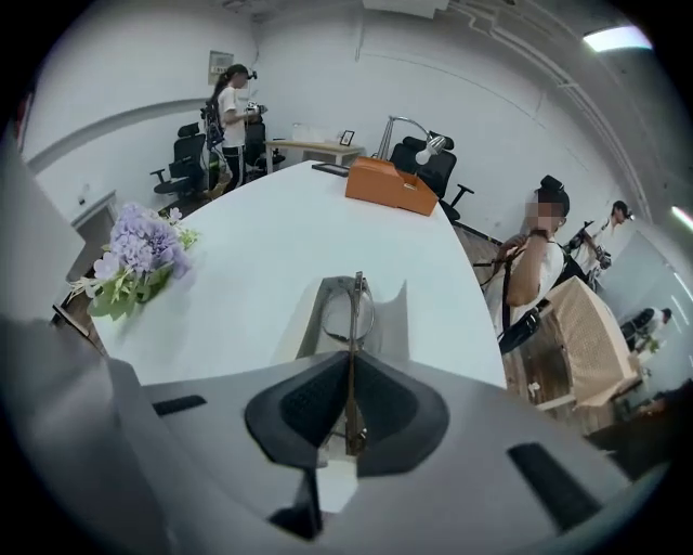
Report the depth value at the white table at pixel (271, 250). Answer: 21.6 cm
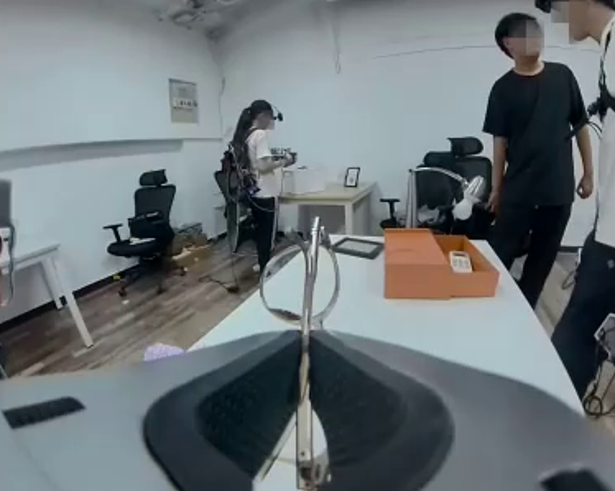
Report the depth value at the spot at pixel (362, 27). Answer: 205.9 cm
